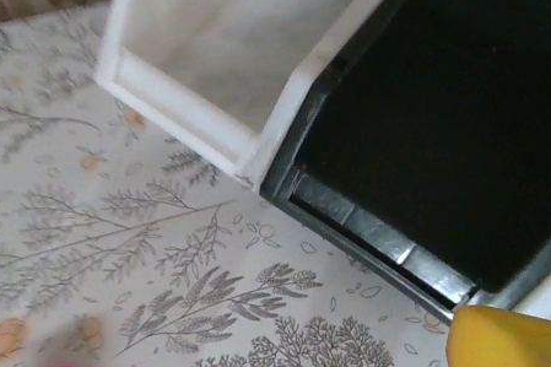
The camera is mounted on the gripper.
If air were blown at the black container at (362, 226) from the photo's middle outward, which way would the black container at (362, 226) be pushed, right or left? right
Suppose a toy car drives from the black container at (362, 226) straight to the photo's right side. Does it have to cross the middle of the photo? no
